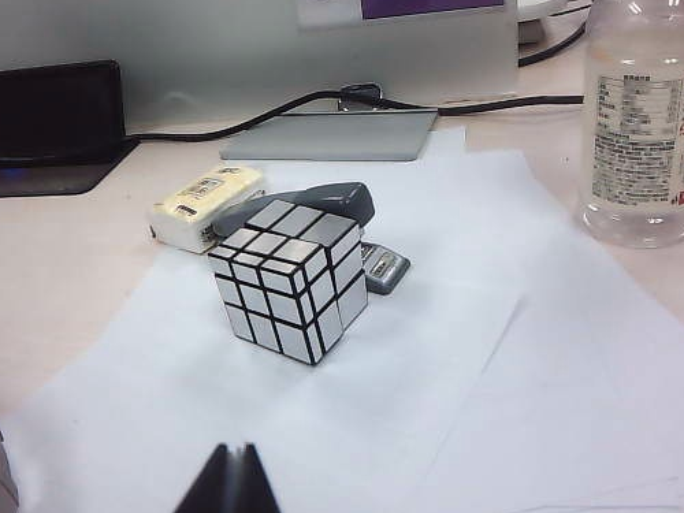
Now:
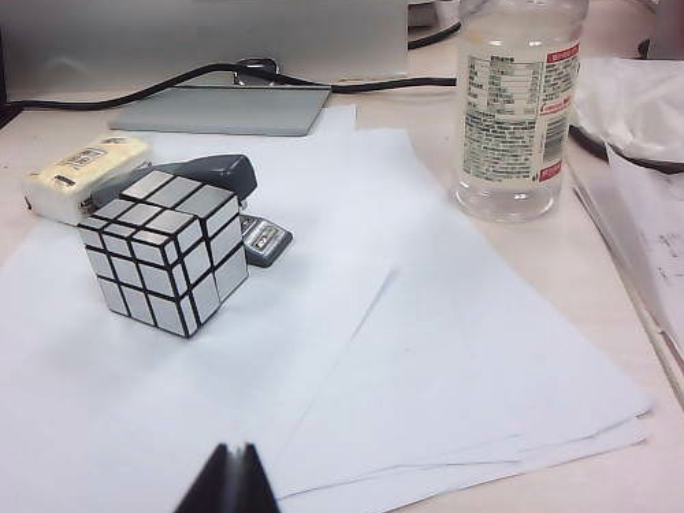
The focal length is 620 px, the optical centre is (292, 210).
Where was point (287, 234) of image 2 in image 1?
[405, 261]
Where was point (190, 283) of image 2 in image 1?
[316, 311]
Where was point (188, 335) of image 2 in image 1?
[313, 363]
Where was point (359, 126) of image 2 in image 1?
[470, 148]
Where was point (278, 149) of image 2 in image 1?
[388, 174]
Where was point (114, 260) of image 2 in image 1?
[242, 288]
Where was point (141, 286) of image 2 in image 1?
[268, 314]
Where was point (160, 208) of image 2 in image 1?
[285, 237]
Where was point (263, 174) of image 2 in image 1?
[379, 201]
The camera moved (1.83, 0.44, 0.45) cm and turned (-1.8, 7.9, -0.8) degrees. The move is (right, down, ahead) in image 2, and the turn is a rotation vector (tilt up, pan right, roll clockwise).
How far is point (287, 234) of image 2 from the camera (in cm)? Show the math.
Match in image 1: (405, 261)
Lens distortion: small
Corrected for the turn = (405, 261) rotated by (1.8, -7.9, 0.8) degrees = (318, 242)
Disparity in x = 318 - 287 = 31 px
Pixels from centre = 318 - 292 = 26 px
Depth = (focal length * move right - pixels from centre * move ahead) / disparity = (620 * 1.83 - 26 * 0.45) / 31 = (1134.6 - 11.7) / 31 = 1122.9 / 31 = 36.2 cm
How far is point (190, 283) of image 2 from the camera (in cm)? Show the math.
Match in image 1: (316, 311)
Lens distortion: small
Corrected for the turn = (316, 311) rotated by (1.8, -7.9, 0.8) degrees = (229, 291)
Disparity in x = 229 - 190 = 39 px
Pixels from centre = 229 - 292 = -63 px
Depth = (focal length * move right - pixels from centre * move ahead) / disparity = (620 * 1.83 - (-63) * 0.45) / 39 = (1134.6 - (-28.35)) / 39 = 1162.95 / 39 = 29.8 cm
